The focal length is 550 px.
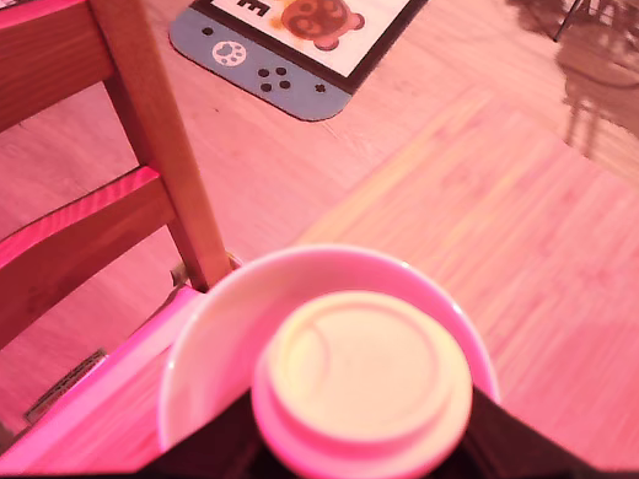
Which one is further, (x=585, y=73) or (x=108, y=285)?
(x=585, y=73)

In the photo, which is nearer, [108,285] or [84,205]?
[84,205]

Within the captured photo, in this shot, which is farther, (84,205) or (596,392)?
(84,205)

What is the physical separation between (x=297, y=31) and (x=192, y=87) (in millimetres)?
302

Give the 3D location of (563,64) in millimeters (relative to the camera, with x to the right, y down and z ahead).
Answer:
(616, -443, 1391)

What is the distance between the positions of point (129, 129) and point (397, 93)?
101.0 cm

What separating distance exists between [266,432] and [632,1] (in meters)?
1.84

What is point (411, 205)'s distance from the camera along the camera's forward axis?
255 mm

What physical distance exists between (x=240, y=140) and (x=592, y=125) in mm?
825

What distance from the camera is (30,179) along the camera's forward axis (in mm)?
1089

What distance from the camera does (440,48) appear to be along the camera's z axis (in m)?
1.38

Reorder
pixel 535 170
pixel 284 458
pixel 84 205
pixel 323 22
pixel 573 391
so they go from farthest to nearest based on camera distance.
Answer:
pixel 323 22 → pixel 84 205 → pixel 535 170 → pixel 573 391 → pixel 284 458

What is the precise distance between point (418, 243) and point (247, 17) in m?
1.26

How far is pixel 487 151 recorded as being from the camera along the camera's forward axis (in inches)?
10.82

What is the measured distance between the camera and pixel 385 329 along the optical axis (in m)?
0.10

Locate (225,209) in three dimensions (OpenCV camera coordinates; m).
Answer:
(-0.187, -0.060, 1.111)

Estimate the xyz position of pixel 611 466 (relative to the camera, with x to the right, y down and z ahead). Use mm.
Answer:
(110, 85, 206)

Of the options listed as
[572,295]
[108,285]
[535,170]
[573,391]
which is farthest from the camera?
[108,285]

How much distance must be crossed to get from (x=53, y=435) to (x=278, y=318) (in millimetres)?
99

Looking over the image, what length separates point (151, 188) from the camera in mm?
389

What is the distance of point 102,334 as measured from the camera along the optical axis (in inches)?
38.40

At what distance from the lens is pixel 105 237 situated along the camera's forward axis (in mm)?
381

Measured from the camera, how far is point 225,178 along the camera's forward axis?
114.5cm
